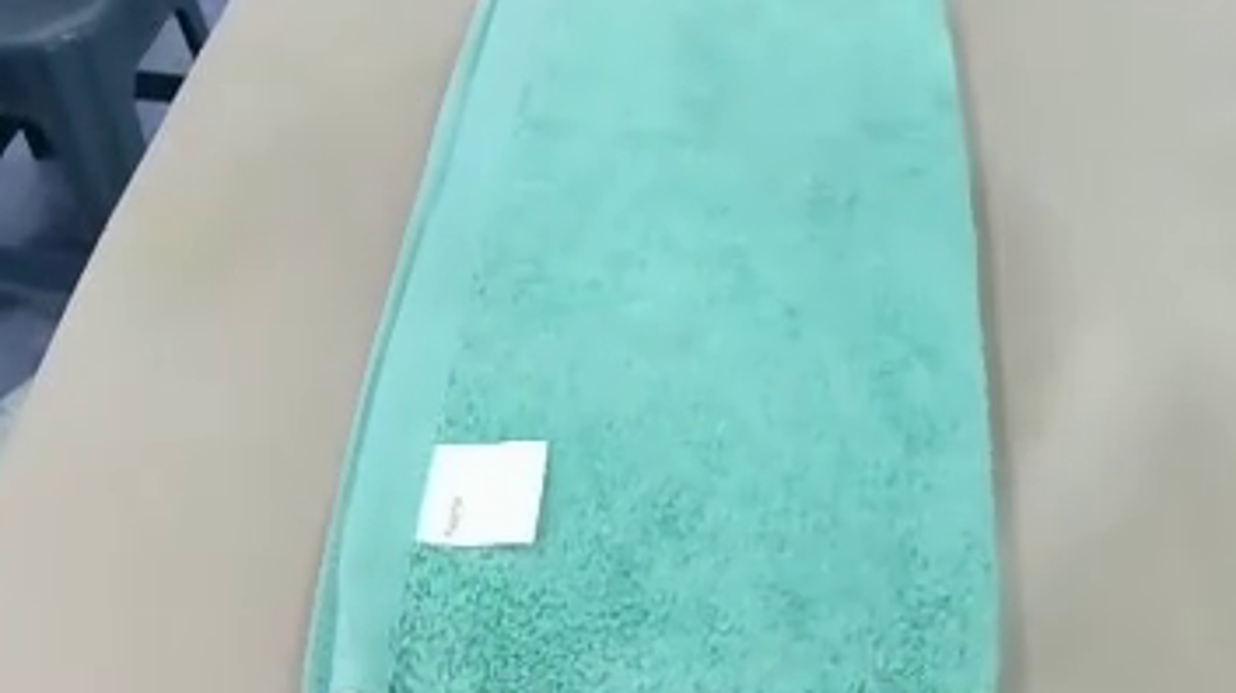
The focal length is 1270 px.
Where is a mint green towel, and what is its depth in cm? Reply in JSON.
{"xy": [684, 267], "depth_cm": 38.1}
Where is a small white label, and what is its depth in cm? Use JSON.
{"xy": [484, 491], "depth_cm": 33.0}
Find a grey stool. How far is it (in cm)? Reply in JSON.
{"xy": [33, 22], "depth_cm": 113.5}
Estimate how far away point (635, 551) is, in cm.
31.7
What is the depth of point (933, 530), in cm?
31.2
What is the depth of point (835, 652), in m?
0.294
